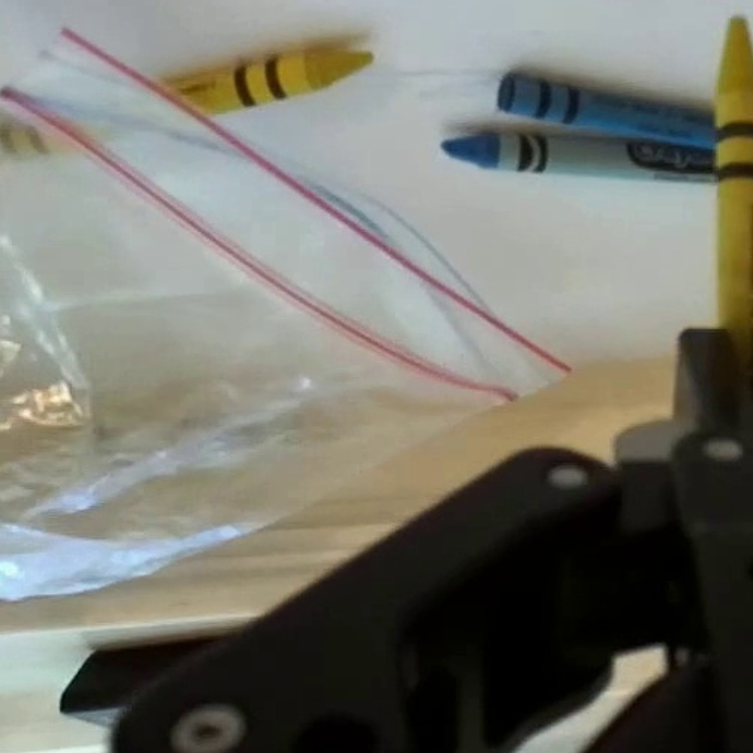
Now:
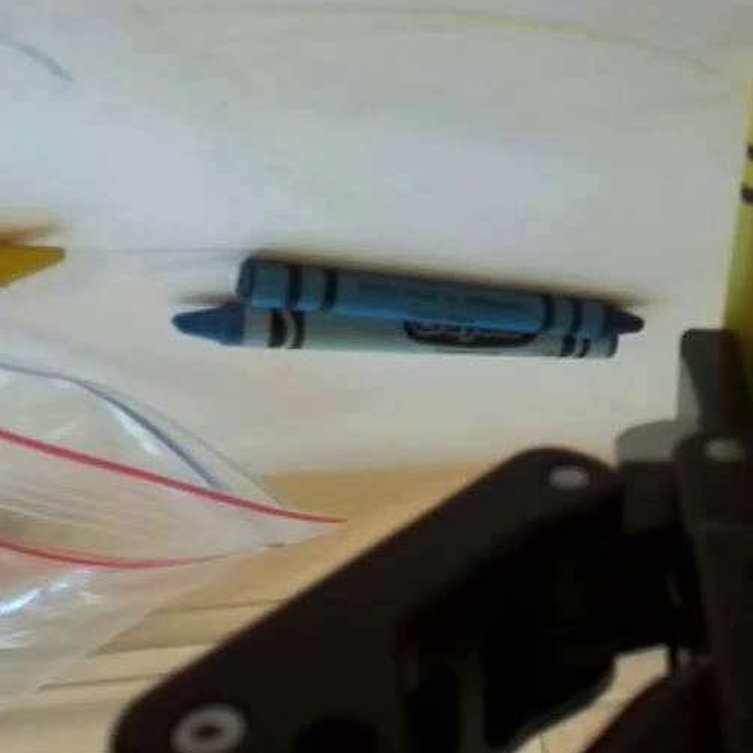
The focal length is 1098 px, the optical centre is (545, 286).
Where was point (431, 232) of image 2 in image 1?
[659, 43]
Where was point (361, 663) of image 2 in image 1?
on the gripper
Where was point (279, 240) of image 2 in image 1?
[536, 53]
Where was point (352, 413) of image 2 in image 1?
[571, 278]
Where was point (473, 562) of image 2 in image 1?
on the gripper
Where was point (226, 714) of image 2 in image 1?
on the gripper
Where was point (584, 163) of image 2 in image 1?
out of view
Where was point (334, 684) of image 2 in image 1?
on the gripper
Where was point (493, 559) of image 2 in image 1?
on the gripper
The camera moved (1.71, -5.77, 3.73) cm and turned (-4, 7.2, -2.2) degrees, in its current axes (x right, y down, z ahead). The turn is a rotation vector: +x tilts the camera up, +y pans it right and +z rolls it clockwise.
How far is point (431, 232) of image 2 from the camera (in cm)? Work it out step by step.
Match in image 1: (659, 43)
Lens distortion: small
Without the rotation = (659, 43) rotated by (4, -7.2, 2.2) degrees = (532, -35)
Parallax in y = -35 - 232 = -267 px
Pixels from centre = -35 - 286 = -321 px
Depth = (focal length * move down - pixels from centre * move ahead) / parallax = (1098 * (-5.77) - (-321) * 3.73) / (-267) = (-6335.46 - (-1197.33)) / (-267) = -5138.13 / (-267) = 19.2 cm
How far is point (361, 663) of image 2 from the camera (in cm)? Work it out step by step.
Match in image 1: it moves with the camera, so can't triangulate
Depth by eye ≈ 9.2 cm
